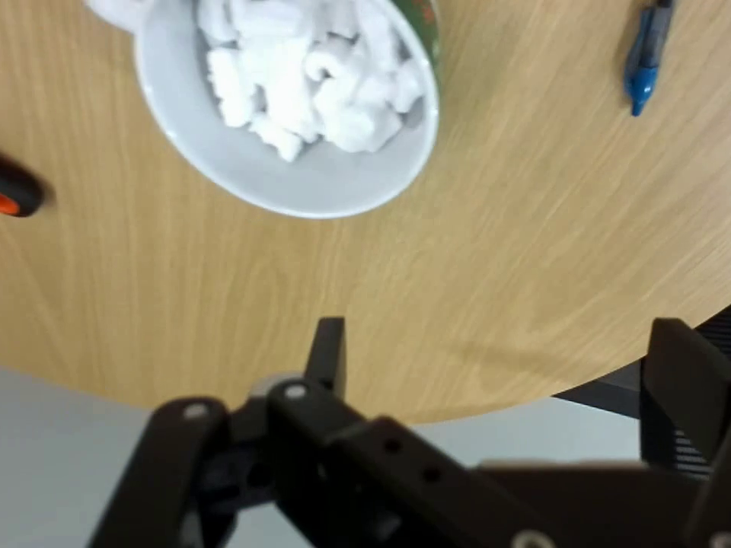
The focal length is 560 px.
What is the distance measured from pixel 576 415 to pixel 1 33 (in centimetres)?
155.3

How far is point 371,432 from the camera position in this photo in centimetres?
9.5

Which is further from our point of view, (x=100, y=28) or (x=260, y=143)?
(x=100, y=28)

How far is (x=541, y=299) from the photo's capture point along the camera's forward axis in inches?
16.18

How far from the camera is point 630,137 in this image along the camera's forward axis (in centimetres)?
30.3

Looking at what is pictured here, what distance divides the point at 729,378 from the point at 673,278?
28.6 centimetres

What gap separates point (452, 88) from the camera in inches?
11.82

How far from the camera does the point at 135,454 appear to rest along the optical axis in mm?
98

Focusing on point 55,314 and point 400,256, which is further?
point 55,314

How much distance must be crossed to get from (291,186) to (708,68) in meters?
0.21

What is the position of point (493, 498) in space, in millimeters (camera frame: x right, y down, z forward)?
(18, 31, 76)

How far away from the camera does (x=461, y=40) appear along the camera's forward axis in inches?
11.06

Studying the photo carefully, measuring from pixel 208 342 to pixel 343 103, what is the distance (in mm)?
340

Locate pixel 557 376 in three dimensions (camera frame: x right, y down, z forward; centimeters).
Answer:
(16.7, 9.0, 48.1)

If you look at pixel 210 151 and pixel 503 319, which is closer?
pixel 210 151

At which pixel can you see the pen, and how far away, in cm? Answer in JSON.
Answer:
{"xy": [648, 61], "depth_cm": 26.4}

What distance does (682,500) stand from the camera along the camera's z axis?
0.280 feet

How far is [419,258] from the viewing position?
0.40 meters
